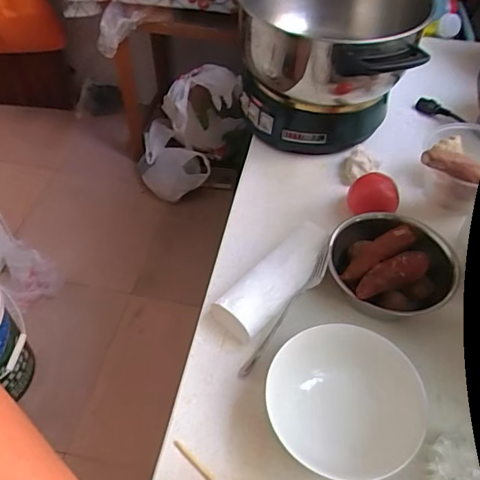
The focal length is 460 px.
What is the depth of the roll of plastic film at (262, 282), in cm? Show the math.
Edges: (224, 328), (327, 233)
Actual size ≈ 17.5 cm
Apparent size = sqrt((327 - 224)^2 + (328 - 233)^2) = 140 px
Depth = focal length * actual size / apparent size = 460 * 17.5 / 140 = 57.5 cm
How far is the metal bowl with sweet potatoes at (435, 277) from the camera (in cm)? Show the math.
Edges: (327, 265), (459, 265)
Actual size ≈ 16.5 cm
Apparent size = 459 - 327 = 132 px
Depth = focal length * actual size / apparent size = 460 * 16.5 / 132 = 57.5 cm
